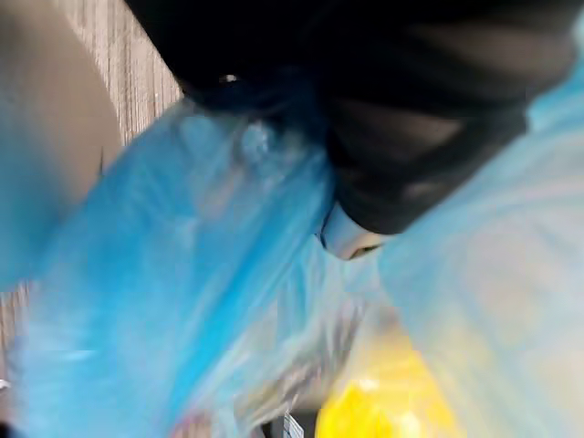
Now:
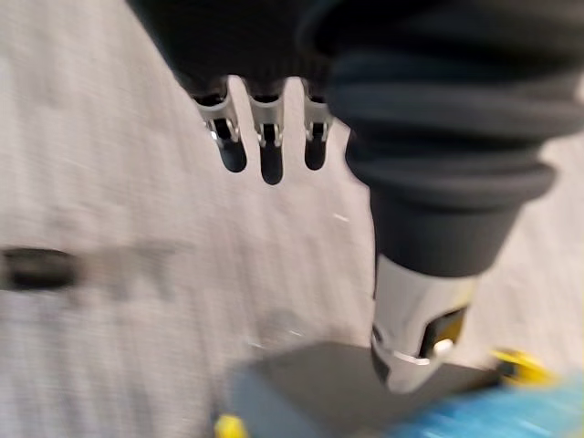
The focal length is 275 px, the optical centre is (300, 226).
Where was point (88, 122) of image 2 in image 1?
hidden
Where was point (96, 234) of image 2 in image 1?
hidden
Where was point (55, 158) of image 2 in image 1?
[128, 73]
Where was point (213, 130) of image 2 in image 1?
moved
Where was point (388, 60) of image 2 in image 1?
on the gripper
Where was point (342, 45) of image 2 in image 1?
on the gripper
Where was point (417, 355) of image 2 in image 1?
moved
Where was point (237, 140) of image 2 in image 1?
moved
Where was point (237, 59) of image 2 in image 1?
on the gripper
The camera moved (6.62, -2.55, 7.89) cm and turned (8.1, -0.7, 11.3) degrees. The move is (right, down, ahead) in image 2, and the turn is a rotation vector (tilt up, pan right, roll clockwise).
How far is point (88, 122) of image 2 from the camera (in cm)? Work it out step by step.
Same point in image 1: hidden, so can't triangulate
Depth by eye ≈ 52.1 cm
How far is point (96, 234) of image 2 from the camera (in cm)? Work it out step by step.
Same point in image 1: hidden, so can't triangulate
Depth by eye ≈ 48.9 cm
